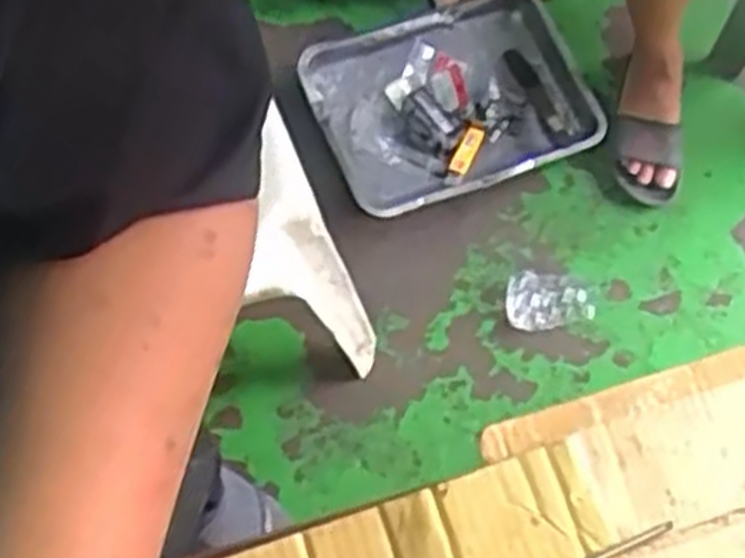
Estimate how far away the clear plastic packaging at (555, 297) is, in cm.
144.9
